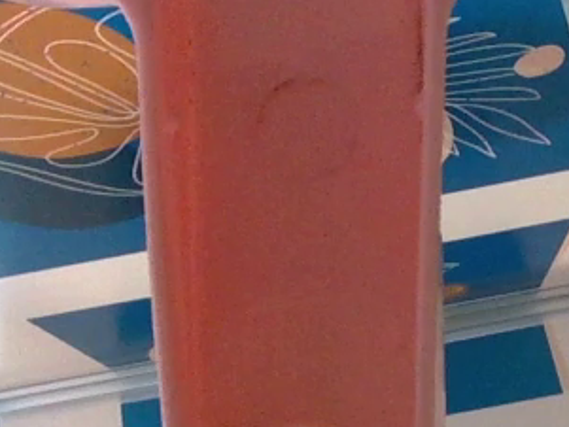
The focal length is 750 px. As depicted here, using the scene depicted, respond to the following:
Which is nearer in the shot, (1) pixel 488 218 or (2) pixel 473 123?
(2) pixel 473 123

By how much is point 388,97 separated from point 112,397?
3.495 ft

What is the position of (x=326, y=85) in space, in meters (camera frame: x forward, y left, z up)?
(0.068, -0.004, 0.012)

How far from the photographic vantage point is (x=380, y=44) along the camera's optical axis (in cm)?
6.7

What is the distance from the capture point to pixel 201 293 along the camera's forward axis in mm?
71

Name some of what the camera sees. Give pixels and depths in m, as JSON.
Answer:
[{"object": "dustpan", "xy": [295, 167], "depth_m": 0.069}]

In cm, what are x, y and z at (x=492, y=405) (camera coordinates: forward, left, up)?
(98.2, -28.1, -25.9)

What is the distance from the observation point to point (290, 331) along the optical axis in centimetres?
7.1

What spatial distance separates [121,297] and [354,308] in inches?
30.24

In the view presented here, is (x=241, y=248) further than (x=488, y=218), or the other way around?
(x=488, y=218)

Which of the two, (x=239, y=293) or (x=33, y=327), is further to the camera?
(x=33, y=327)

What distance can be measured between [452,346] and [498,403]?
0.319ft

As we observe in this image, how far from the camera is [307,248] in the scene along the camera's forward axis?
0.070m

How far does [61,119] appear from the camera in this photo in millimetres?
500

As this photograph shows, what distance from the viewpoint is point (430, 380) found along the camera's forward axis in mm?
69

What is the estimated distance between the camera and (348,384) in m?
0.070

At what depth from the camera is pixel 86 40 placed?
431mm
